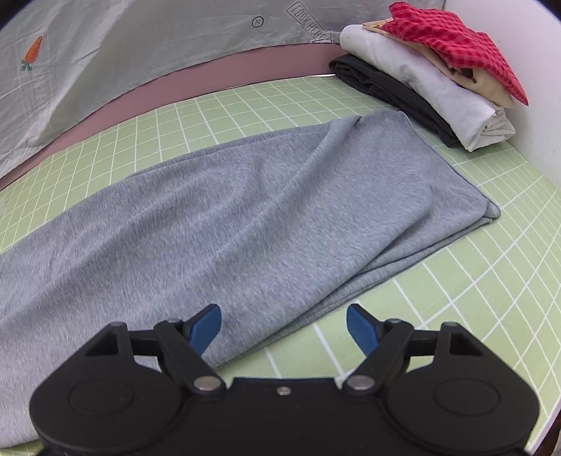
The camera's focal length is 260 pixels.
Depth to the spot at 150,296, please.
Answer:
Roughly 182 mm.
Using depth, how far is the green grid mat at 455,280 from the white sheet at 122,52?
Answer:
Straight line: 578 mm.
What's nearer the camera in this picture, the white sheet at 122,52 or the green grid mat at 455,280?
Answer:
The green grid mat is closest.
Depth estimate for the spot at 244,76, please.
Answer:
The depth is 441 mm.
